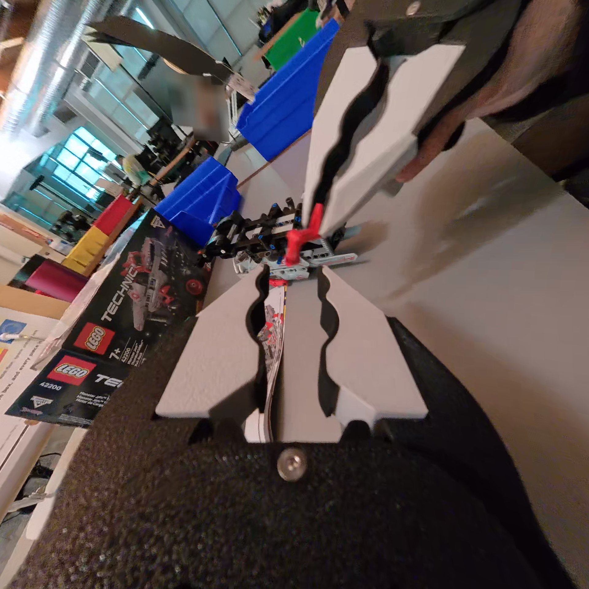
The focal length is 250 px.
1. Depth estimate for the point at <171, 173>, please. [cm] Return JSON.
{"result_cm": 315.7}
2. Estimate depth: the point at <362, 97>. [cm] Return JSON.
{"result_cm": 13.6}
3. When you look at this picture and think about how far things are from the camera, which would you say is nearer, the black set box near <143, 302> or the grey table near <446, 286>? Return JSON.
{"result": "grey table"}
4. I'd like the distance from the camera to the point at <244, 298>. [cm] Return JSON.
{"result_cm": 10.5}
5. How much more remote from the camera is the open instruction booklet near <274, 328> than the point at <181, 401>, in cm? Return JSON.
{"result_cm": 22.1}
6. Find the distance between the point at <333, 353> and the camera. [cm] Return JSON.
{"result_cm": 8.0}
